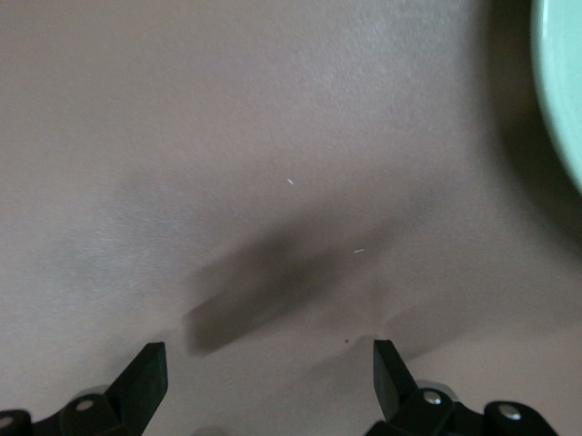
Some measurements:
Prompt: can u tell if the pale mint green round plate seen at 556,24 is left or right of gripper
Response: right

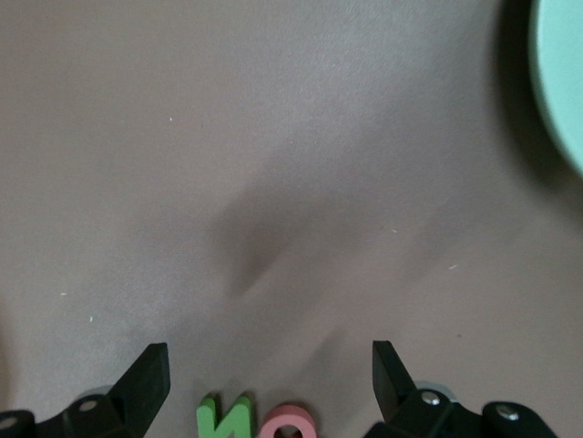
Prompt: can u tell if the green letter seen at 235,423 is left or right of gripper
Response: left

